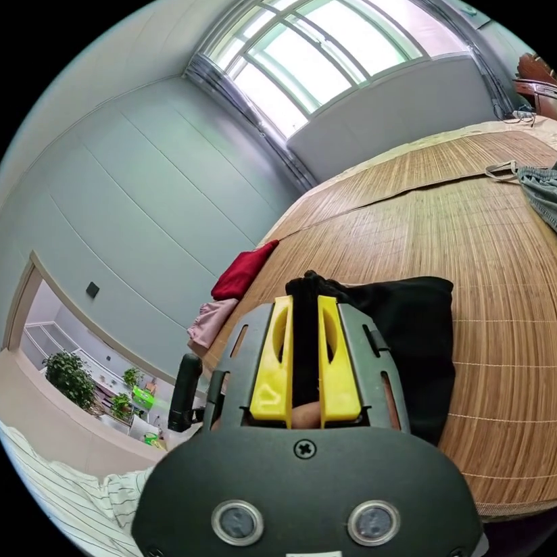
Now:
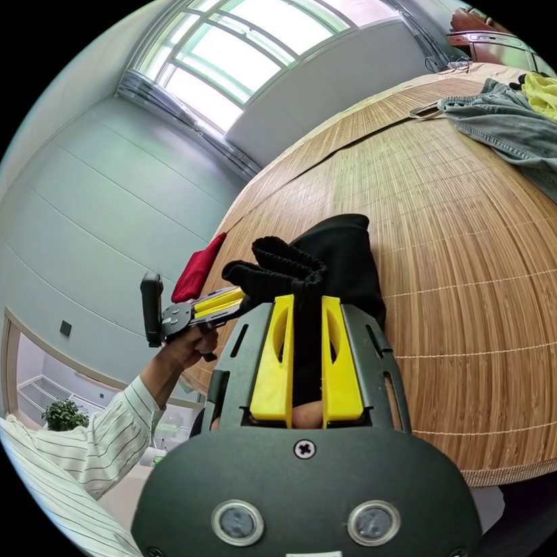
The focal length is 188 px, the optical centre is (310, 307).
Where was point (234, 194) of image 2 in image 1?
[288, 202]
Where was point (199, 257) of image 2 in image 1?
[247, 259]
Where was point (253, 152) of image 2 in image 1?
[311, 164]
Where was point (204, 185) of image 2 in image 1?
[259, 186]
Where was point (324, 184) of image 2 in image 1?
[398, 224]
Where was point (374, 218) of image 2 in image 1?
[454, 281]
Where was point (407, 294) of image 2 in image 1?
[477, 365]
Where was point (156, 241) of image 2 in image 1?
[203, 230]
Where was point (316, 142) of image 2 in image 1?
[382, 171]
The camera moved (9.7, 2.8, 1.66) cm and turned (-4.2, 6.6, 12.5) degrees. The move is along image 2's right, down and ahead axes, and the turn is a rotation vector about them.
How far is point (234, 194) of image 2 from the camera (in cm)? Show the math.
Match in image 1: (288, 202)
Lens distortion: too large to triangulate
Depth by eye ≈ 205.9 cm
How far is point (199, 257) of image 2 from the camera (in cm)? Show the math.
Match in image 1: (247, 259)
Lens distortion: too large to triangulate
Depth by eye ≈ 91.3 cm
